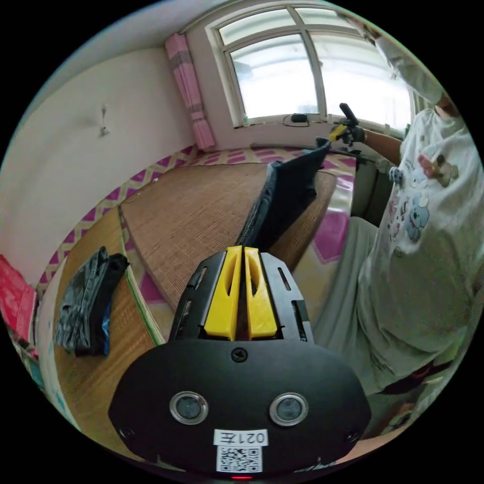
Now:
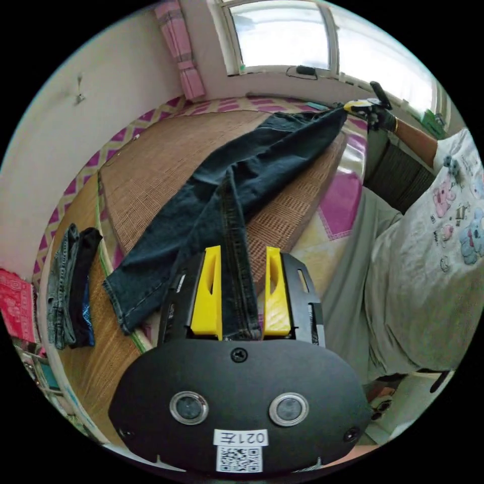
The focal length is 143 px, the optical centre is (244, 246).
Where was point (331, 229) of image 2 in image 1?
[323, 256]
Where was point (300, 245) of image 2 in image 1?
[297, 272]
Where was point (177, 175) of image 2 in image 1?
[199, 218]
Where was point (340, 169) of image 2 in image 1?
[329, 209]
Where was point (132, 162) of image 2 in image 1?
[154, 202]
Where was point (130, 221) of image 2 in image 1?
[158, 253]
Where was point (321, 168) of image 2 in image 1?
[314, 210]
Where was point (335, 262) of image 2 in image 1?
[328, 280]
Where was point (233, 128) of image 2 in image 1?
[242, 179]
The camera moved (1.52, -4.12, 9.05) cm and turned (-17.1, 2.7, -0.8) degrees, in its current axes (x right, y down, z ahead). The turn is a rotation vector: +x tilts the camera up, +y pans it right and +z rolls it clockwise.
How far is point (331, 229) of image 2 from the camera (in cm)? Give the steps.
Same point in image 1: (323, 256)
Lens distortion: too large to triangulate
Estimated depth ≈ 27.3 cm
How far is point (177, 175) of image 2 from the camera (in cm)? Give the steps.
Same point in image 1: (199, 218)
Lens distortion: too large to triangulate
Estimated depth ≈ 42.3 cm
